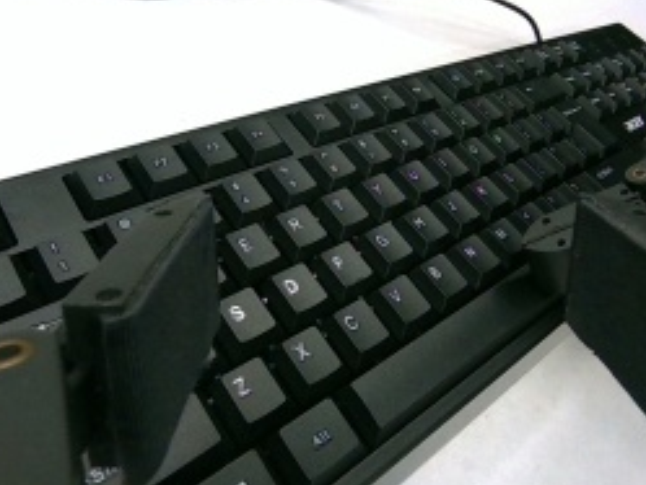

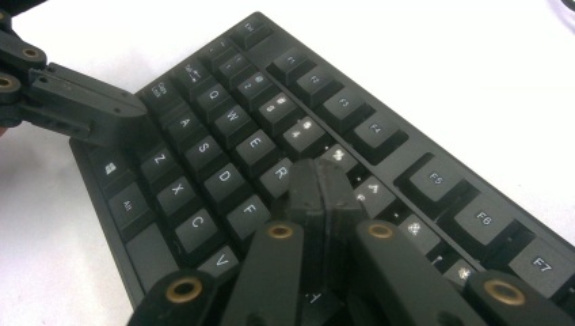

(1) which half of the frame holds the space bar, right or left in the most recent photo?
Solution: left
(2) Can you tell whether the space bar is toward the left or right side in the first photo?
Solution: right
